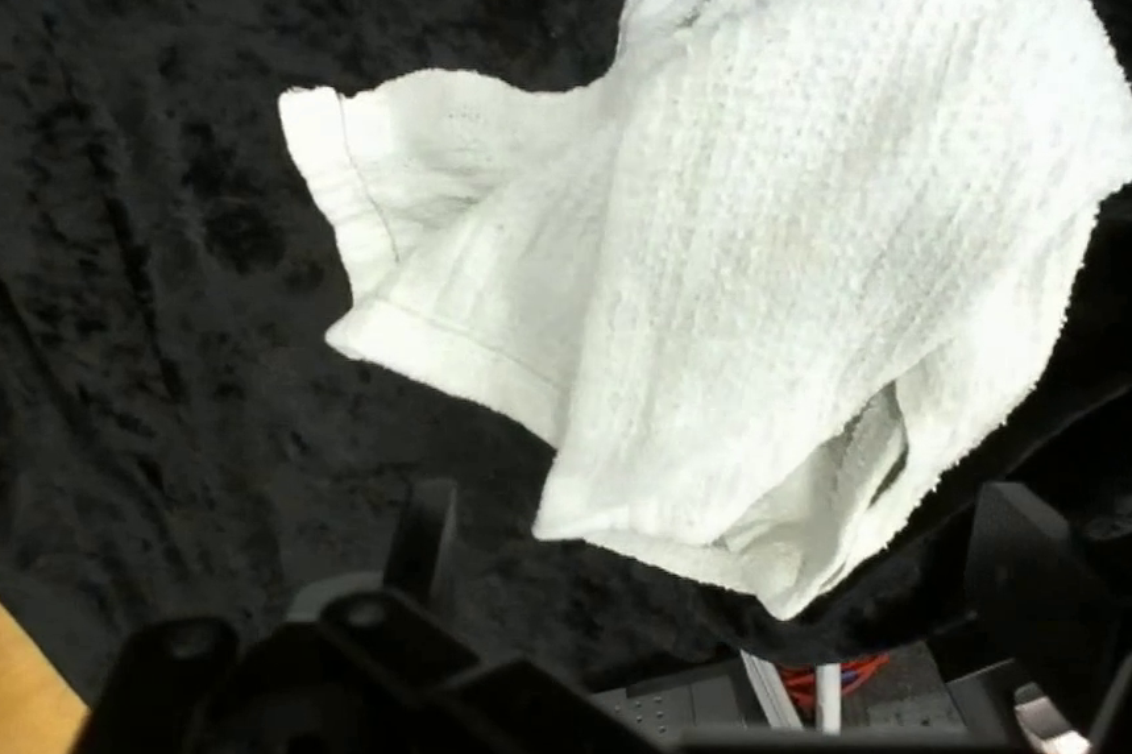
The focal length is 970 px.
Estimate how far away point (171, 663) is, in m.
0.103
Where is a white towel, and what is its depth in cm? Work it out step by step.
Position in the image: (721, 257)
Edges: (455, 395), (1122, 74)
Apparent span = √((1122 − 455)² + (395 − 74)²) = 740 px
Physical span ≈ 16.6 cm
Depth = focal length × physical span ÷ apparent span = 970 × 16.6 ÷ 740 = 21.8 cm
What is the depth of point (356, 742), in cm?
11.5
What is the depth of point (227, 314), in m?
0.283
